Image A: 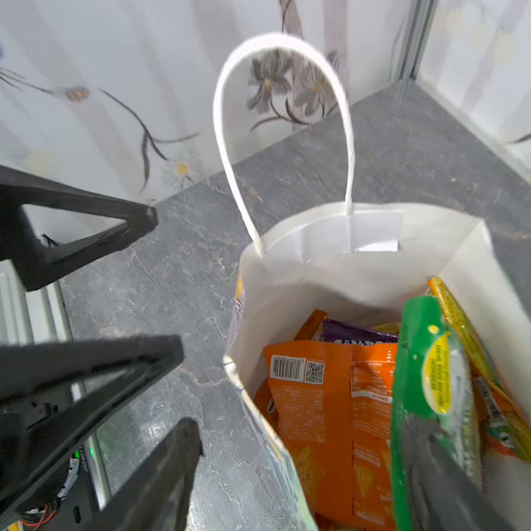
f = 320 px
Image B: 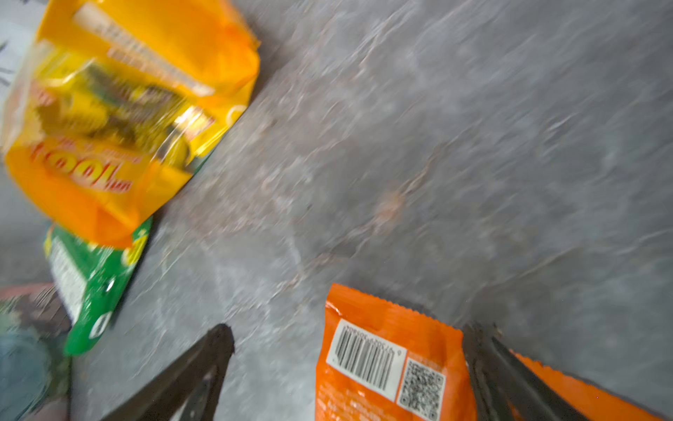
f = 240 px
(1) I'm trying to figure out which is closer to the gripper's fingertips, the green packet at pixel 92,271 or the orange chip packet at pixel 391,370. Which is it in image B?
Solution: orange chip packet
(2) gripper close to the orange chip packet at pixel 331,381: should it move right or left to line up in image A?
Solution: right
